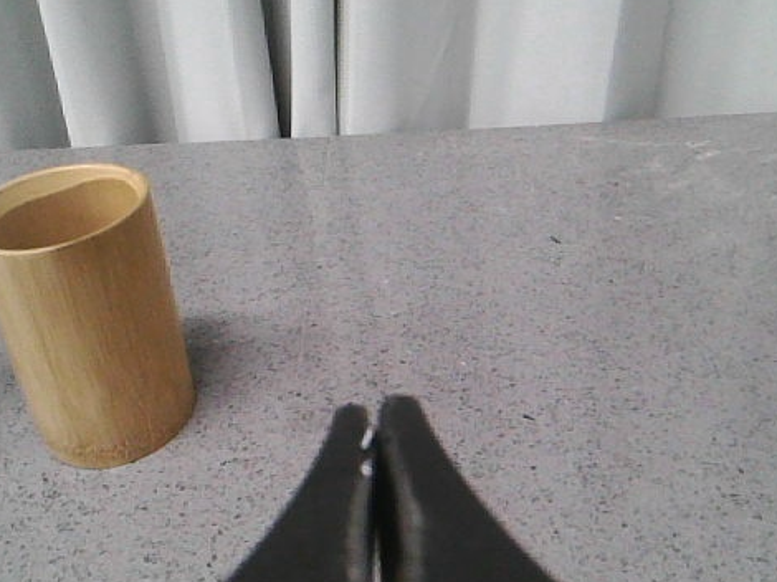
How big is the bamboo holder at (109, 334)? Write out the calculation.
True span ≈ 14.8 cm
Opposite edges: (45, 169), (115, 465)
Apparent span = sqrt((115 - 45)^2 + (465 - 169)^2) = 304 px
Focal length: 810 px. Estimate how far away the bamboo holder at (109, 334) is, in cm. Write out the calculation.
Distance = focal length * true span / apparent span = 810 * 14.8 / 304 = 39.4 cm
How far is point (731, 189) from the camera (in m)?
0.602
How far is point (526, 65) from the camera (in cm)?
71.6
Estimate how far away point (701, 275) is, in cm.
51.3
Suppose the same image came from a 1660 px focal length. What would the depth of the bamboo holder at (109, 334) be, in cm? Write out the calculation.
Distance = focal length * true span / apparent span = 1660 * 14.8 / 304 = 80.8 cm
